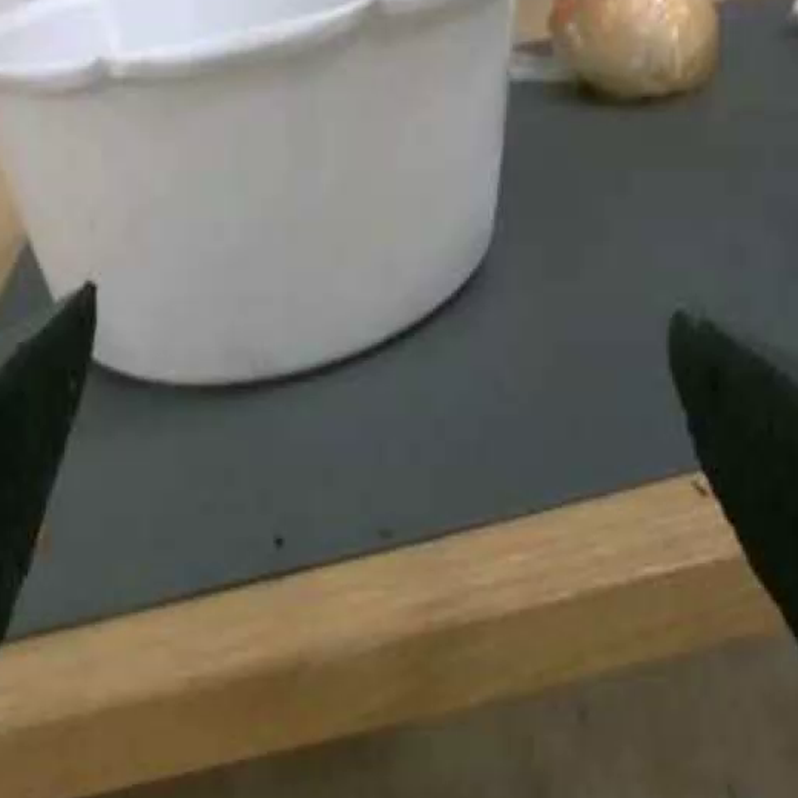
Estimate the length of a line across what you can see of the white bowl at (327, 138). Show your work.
Physical span ≈ 16.9 cm
Opposite edges: (26, 226), (505, 87)
Apparent span = √((505 − 26)² + (226 − 87)²) = 499 px
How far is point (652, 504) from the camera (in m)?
0.19
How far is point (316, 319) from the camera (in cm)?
24.2
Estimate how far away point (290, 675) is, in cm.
17.8
